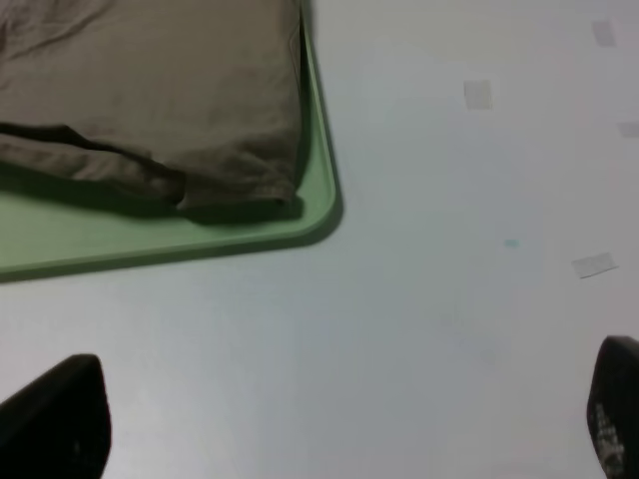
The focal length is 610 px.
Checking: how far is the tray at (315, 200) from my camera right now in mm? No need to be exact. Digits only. 396
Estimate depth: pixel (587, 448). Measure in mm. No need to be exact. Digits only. 324
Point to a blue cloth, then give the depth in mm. not in the image
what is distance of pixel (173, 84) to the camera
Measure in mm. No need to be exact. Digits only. 406
